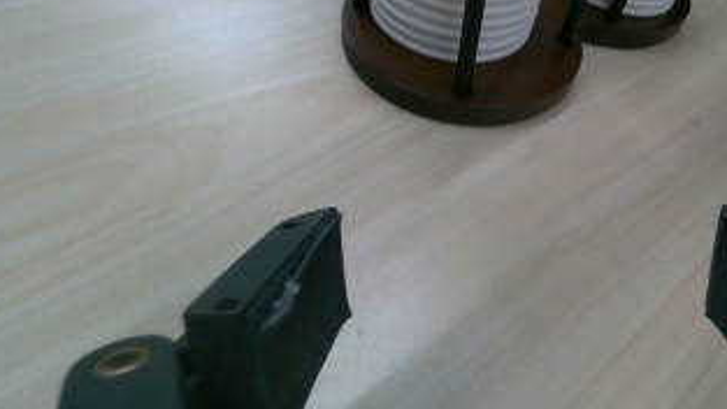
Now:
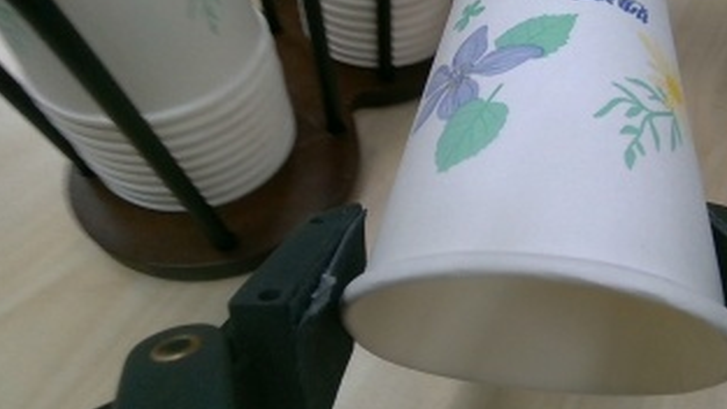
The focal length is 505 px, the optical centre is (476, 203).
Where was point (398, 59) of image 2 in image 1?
[627, 10]
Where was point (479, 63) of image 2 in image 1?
out of view
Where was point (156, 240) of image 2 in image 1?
[405, 70]
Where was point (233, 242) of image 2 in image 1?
[468, 92]
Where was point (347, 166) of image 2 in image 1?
[569, 72]
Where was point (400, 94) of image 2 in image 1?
[619, 38]
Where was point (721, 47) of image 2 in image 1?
out of view
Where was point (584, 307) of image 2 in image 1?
out of view
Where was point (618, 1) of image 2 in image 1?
out of view
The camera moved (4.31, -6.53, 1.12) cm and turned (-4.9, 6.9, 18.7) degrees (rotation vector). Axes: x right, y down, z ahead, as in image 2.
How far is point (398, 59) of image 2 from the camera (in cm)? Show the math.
Match in image 1: (627, 10)
Lens distortion: small
With the camera's turn undone = (627, 10) rotated by (4.9, -6.9, -18.7) degrees = (491, -66)
Disparity in y = -66 - 59 = -125 px
Pixels from centre = -66 - 203 = -269 px
Depth = (focal length * move down - pixels from centre * move ahead) / disparity = (505 * (-6.53) - (-269) * 1.12) / (-125) = (-3297.65 - (-301.28)) / (-125) = -2996.37 / (-125) = 24.0 cm
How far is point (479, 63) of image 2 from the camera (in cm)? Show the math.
Match in image 1: out of view, so can't triangulate
Depth by eye ≈ 7.6 cm
